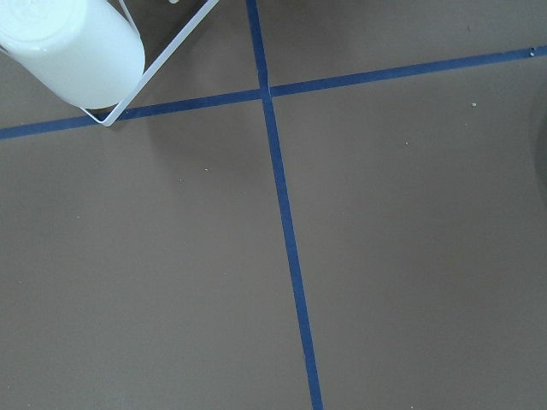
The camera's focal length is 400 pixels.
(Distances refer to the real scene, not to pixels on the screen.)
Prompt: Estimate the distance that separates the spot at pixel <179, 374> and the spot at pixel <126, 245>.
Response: 0.130 m

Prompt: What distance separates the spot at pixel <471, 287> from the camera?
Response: 0.378 m

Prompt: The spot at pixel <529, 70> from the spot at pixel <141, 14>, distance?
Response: 0.376 m

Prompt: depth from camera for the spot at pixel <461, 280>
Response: 0.378 m

